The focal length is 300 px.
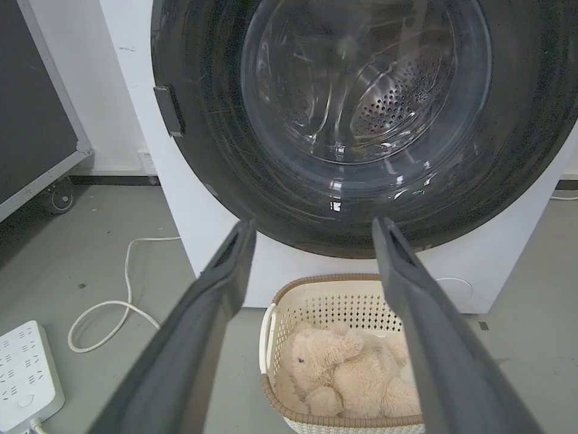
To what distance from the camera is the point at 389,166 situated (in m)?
0.440

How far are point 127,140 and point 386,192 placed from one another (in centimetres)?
103.5

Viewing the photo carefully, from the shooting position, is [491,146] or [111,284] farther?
[111,284]

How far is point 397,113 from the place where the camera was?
40.1cm

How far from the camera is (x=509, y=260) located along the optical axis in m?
0.486

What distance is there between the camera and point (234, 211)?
0.461m

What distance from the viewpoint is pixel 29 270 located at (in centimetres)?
89.9

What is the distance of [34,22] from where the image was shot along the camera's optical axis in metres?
0.897

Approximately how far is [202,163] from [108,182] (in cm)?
103.1

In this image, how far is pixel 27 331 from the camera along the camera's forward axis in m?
0.693

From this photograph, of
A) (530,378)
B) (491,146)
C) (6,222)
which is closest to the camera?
(491,146)

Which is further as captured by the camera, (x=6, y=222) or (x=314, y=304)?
(x=6, y=222)

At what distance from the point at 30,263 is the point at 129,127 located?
51.9 centimetres

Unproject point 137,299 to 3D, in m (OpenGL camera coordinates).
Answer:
(-0.366, -0.202, -0.764)

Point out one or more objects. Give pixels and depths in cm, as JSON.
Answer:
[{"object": "black wheeled case", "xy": [0, 120], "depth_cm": 84.2}]

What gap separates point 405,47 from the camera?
0.345m

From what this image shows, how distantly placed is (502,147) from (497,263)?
0.857ft

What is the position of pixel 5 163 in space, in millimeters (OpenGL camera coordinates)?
(-781, 147, -864)
